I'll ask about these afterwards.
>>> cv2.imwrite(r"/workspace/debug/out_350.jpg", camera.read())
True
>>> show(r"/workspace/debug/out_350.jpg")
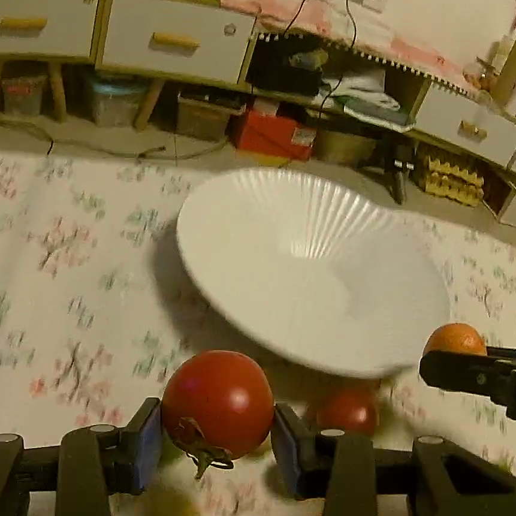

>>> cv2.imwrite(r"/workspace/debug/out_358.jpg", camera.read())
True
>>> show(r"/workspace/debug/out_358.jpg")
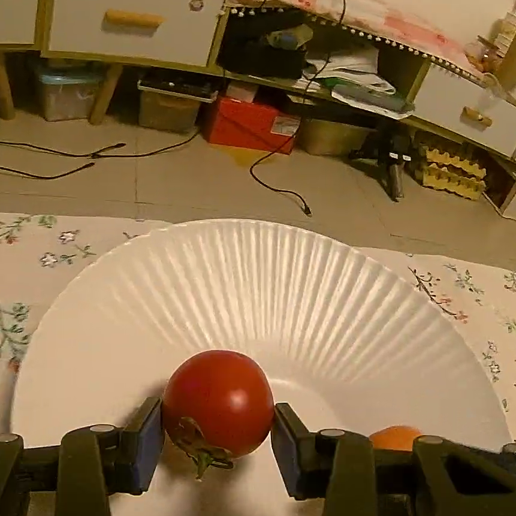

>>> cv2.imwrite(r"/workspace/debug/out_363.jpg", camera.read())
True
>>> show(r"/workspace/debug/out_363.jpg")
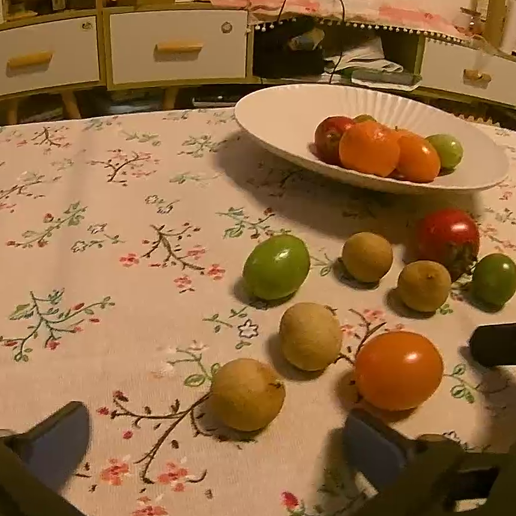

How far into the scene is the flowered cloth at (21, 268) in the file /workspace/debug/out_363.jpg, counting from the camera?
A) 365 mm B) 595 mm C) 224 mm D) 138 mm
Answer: C) 224 mm
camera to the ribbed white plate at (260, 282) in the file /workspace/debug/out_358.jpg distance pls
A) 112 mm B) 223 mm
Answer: B) 223 mm
